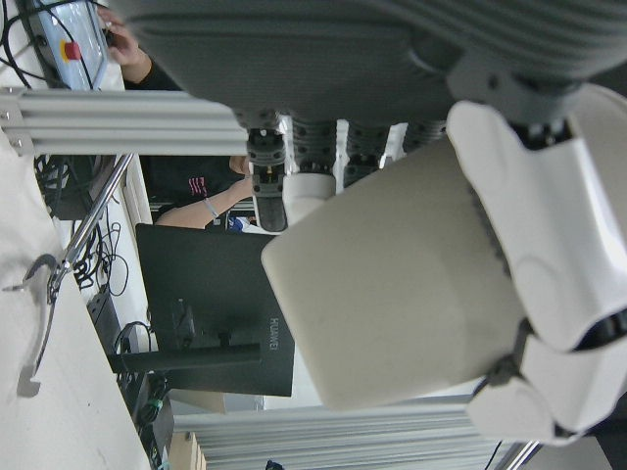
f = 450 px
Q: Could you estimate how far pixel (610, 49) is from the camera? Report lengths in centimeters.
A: ~6.4 cm
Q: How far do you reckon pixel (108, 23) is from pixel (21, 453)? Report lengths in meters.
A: ~0.829 m
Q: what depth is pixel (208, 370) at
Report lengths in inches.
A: ~43.8 in
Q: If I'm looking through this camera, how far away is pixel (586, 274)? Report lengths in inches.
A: ~2.9 in
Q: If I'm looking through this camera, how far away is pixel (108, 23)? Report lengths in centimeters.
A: ~94.9 cm
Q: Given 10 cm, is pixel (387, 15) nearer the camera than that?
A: Yes
